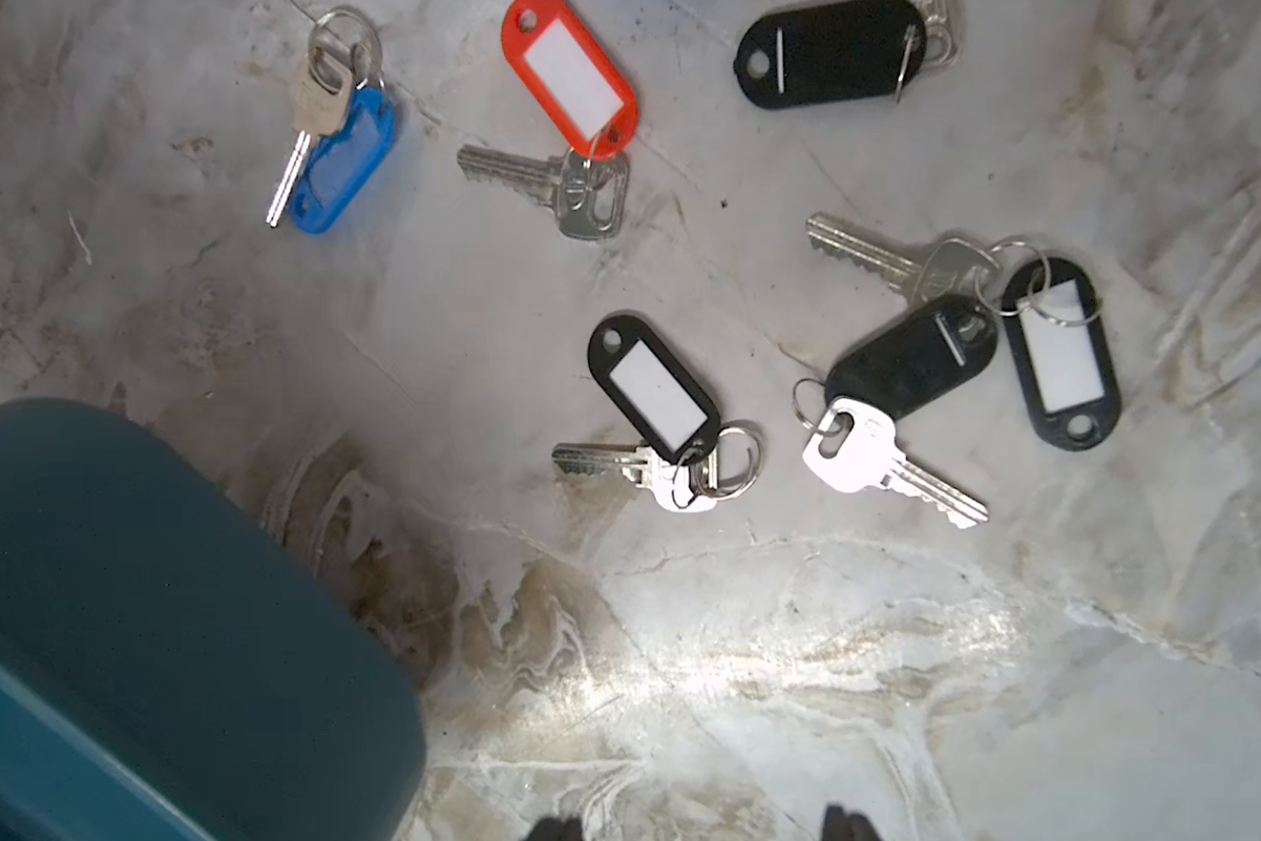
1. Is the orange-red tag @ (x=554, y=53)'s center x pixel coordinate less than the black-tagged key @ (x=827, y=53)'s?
yes
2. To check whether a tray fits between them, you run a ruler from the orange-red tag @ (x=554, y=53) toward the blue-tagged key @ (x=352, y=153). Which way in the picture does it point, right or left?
left
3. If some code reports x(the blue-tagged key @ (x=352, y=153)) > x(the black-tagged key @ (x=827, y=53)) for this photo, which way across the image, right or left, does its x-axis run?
left
